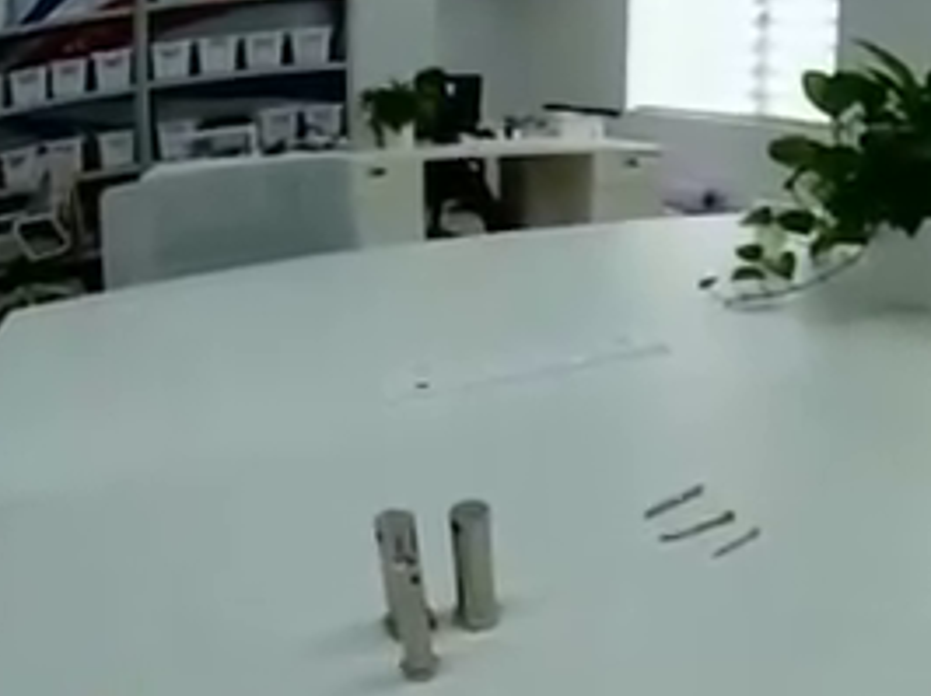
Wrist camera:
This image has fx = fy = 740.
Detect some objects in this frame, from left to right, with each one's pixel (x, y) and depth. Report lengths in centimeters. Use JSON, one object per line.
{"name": "white storage bin", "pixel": [113, 68], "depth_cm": 395.7}
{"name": "white storage bin", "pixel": [169, 61], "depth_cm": 411.9}
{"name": "white storage bin", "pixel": [309, 47], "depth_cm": 453.8}
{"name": "green potted plant", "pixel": [393, 110], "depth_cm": 328.5}
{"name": "silver metal cylinder", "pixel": [477, 606], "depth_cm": 35.7}

